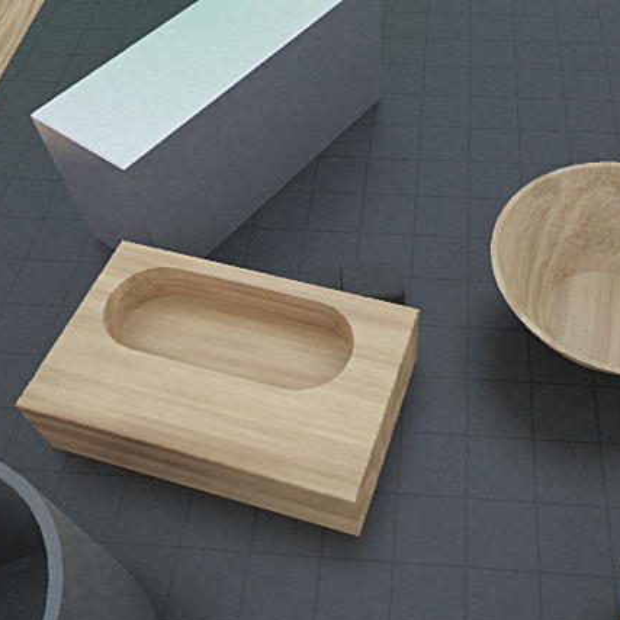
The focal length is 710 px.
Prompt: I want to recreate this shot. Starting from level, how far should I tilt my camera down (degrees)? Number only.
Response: 53

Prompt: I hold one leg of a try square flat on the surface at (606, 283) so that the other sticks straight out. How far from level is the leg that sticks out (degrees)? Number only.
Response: 90

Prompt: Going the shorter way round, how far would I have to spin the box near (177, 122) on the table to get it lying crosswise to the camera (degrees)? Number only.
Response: 51

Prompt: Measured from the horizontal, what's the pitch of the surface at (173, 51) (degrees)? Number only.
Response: 0

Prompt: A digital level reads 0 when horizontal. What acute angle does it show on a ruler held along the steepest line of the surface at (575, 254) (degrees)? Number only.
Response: 55

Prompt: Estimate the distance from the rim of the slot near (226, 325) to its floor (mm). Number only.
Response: 17

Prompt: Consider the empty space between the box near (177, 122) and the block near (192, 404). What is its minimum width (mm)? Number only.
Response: 5

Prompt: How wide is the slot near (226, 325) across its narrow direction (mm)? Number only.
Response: 37

